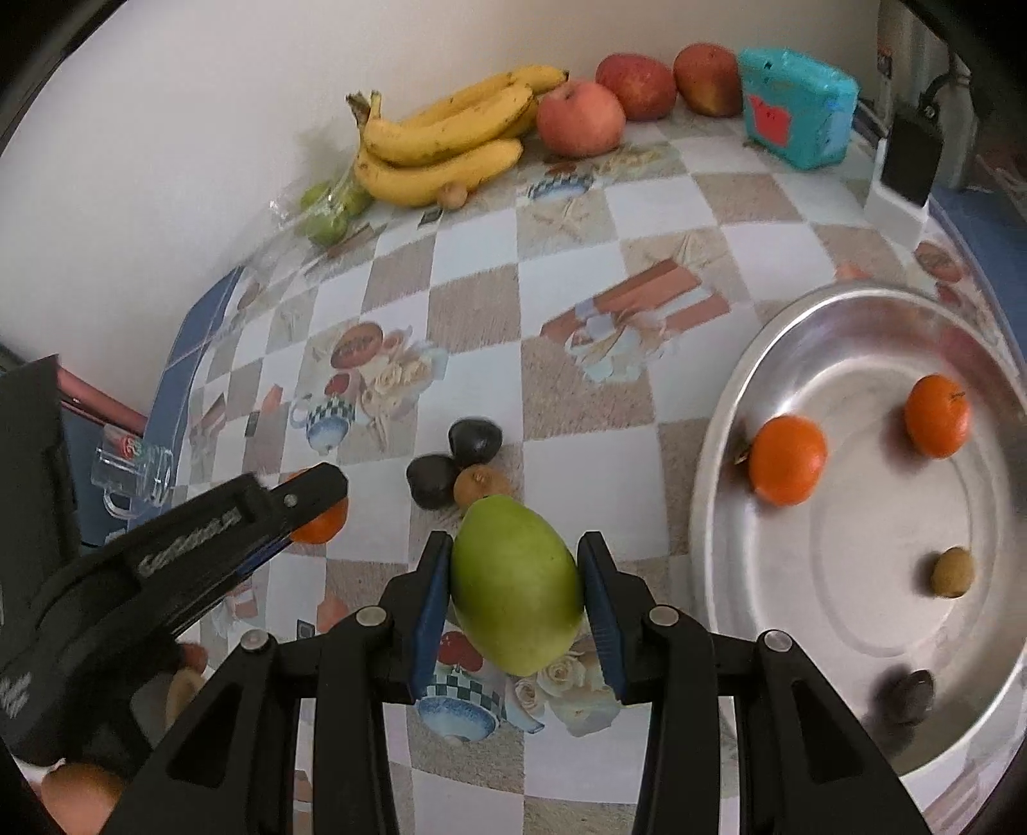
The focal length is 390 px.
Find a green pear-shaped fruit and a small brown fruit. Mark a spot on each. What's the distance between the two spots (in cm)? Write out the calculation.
Green pear-shaped fruit: at (515, 587), depth ≈ 9.8 cm
Small brown fruit: at (479, 482), depth ≈ 17.5 cm
Gap across the image ≈ 2.5 cm
Depth gap = 17.5 - 9.8 = 7.7 cm
Total distance = √(gap across the image² + depth gap²) = √(2.5² + 7.7²) = 8.1 cm
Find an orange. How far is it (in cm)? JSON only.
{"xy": [789, 448], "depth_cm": 12.0}
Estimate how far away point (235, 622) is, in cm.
23.9
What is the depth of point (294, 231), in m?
0.330
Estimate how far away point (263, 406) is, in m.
0.303
